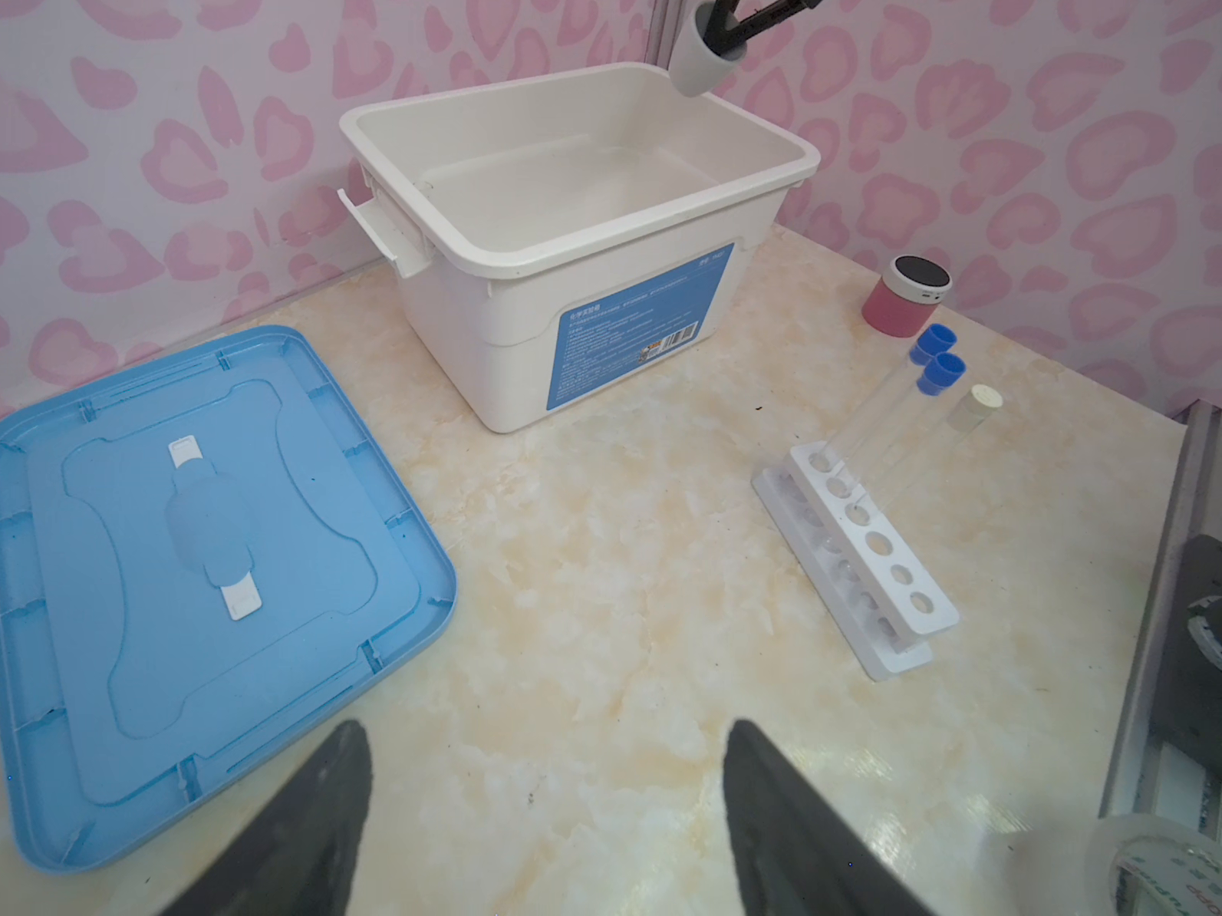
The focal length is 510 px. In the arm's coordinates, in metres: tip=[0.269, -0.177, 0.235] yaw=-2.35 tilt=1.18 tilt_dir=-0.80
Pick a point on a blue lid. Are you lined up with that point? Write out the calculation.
Blue lid: at (215, 562)
Spot straight below the gripper: (510, 866)
Gap right in the image ≈ -0.205 m
Gap up in the image ≈ 0.155 m
Image right, in the arm's axes = (cos(yaw), sin(yaw)) = (cos(-2.35), sin(-2.35)) = (-0.703, -0.711)
Image up, in the arm's axes = (-sin(yaw), cos(yaw)) = (0.711, -0.703)
Move = gap right · image right + gap up · image up = -0.205 · (-0.703, -0.711) + 0.155 · (0.711, -0.703) = (0.254, 0.037) m
Goal = tip + move = (0.269, -0.177) + (0.254, 0.037) = (0.523, -0.140) m
Distance to move = √(0.254² + 0.037²) = 0.257 m
Lined up (within 0.02 m)? 0.257 ≥ 0.02, so no
